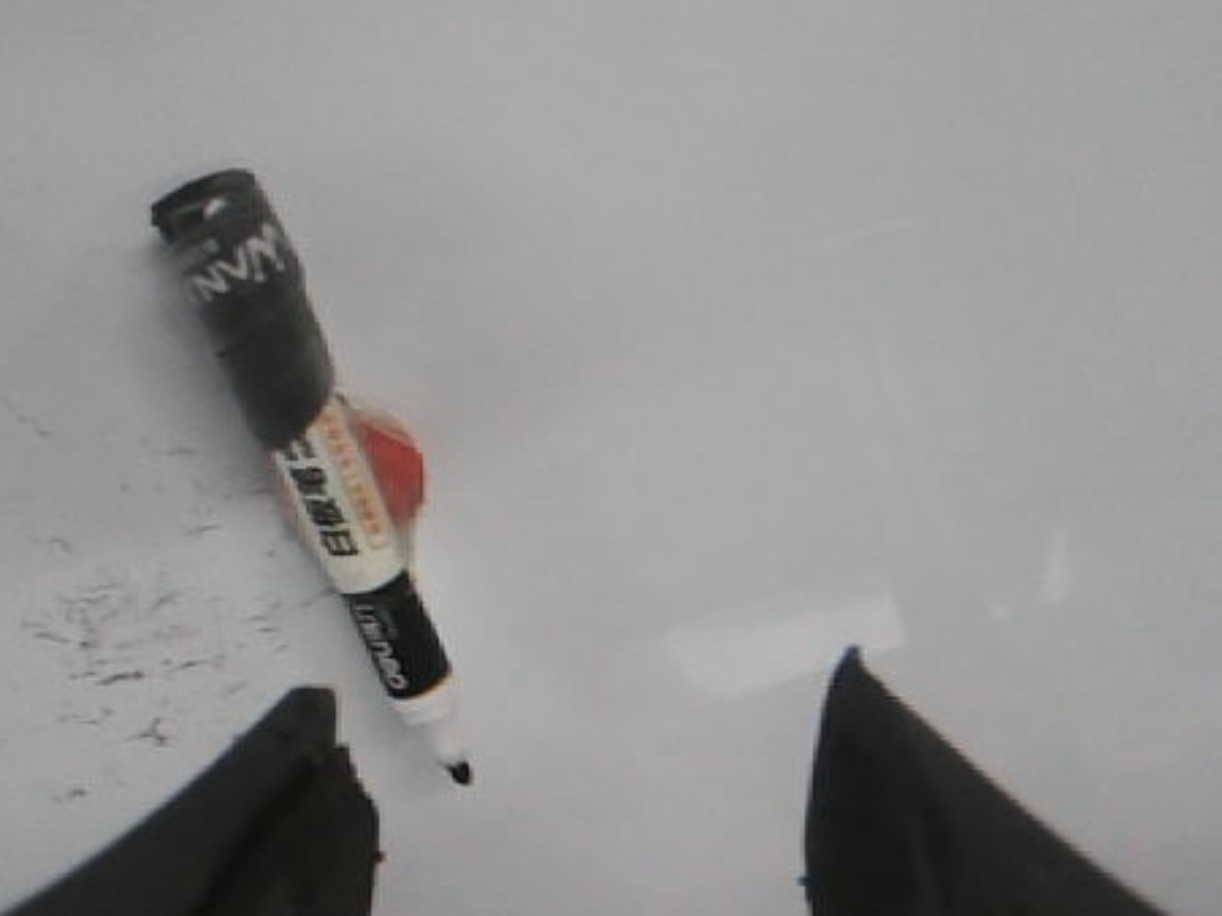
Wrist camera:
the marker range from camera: 25.1 centimetres
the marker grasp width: 1.8 centimetres
